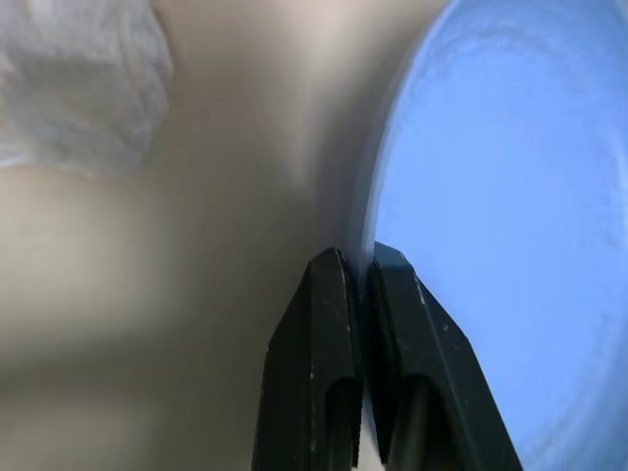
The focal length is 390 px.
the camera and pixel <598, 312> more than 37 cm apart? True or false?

false

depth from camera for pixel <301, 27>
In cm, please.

11.4 cm

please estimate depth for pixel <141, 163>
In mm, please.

88 mm

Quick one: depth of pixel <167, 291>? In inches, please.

3.5 in

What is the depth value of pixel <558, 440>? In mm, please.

156 mm

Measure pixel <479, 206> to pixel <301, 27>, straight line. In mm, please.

82 mm

